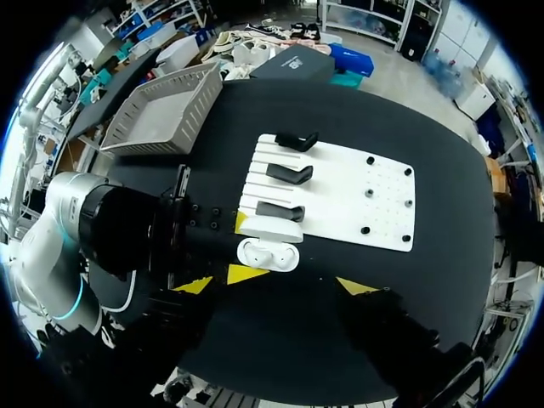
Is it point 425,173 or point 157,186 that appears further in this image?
point 157,186

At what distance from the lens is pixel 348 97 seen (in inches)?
12.42

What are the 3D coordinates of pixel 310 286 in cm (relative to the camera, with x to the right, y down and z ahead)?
(5.3, 11.1, 25.4)

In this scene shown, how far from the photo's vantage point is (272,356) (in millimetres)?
235

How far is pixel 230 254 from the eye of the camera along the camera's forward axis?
145 mm

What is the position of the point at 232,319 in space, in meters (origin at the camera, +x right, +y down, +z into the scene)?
(-0.072, 0.177, 0.256)

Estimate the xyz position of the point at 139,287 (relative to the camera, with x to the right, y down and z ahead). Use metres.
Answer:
(-0.298, 0.163, 0.285)

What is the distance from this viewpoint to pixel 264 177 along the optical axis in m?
0.287

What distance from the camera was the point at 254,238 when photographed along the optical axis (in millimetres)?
142

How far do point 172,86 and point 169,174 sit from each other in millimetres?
299

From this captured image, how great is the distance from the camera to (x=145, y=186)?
1.083ft

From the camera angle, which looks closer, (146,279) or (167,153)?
(146,279)

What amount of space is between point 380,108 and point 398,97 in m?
1.587

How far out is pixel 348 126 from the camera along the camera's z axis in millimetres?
299

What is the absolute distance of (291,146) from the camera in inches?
10.93

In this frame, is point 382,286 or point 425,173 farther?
point 425,173

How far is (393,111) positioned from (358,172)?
0.214 m

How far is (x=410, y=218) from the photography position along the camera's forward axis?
0.244 m

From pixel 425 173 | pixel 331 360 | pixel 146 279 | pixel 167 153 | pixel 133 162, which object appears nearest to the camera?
pixel 331 360

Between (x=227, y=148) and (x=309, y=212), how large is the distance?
0.197 m

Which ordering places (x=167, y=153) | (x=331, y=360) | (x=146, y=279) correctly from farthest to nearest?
(x=167, y=153)
(x=146, y=279)
(x=331, y=360)

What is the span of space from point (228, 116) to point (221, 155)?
0.102m

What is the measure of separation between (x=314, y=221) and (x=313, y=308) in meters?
0.136
